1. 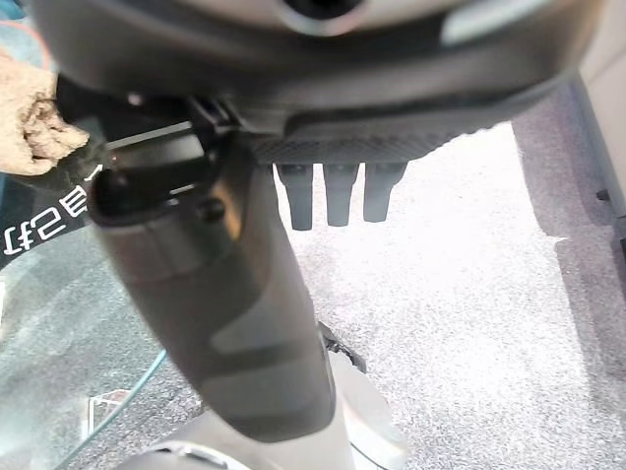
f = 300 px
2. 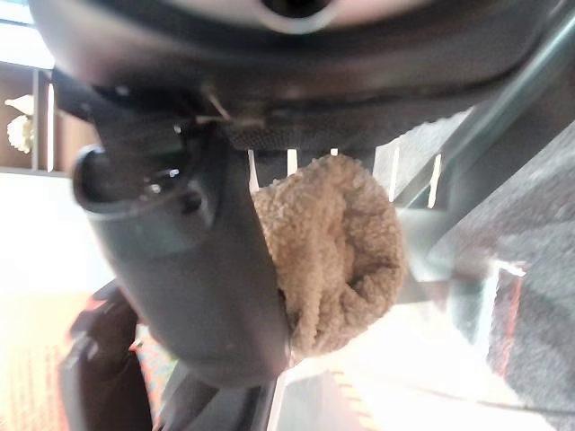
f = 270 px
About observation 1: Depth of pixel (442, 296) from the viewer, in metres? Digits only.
0.554
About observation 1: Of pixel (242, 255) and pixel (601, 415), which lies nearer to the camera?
pixel (242, 255)
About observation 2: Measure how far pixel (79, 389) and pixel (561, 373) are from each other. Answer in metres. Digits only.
0.306
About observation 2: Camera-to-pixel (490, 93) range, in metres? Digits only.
0.056
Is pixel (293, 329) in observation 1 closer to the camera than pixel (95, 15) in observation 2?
No
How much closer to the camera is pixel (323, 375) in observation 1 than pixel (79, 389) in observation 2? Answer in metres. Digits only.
0.047
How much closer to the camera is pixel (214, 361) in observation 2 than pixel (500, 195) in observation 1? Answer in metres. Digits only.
0.534
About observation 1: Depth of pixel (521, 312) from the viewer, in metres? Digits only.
0.538
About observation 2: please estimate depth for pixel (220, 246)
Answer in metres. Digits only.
0.064
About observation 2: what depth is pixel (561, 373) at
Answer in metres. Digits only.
0.187
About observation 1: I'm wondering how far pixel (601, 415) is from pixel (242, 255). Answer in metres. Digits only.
0.722
